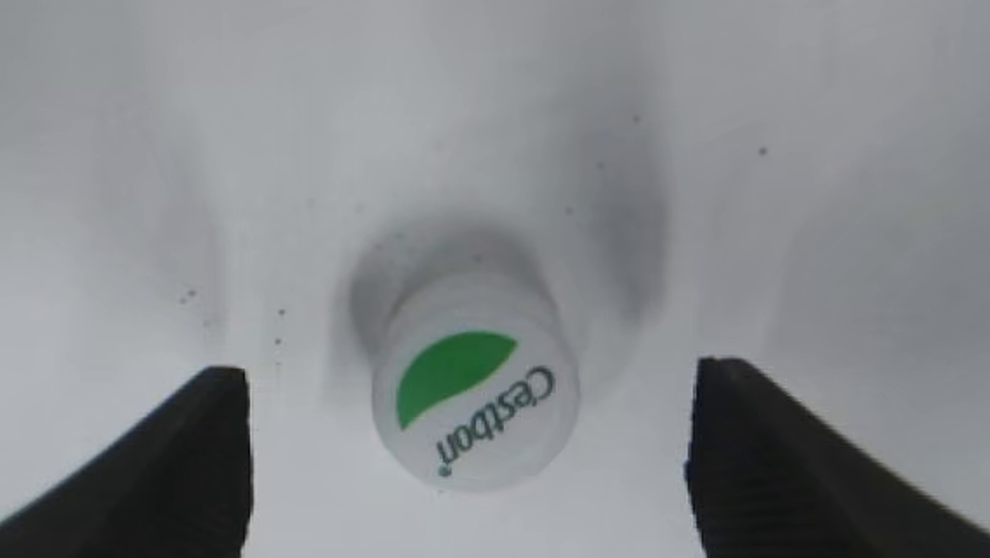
I'm teleoperating. How do I nudge the gripper in its own frame to get to the bottle? I need it in centimetres. Answer in a sentence.

From the current fingertip position, the bottle is reached by moving 0.0 cm to the left, 0.8 cm up and 0.2 cm forward.

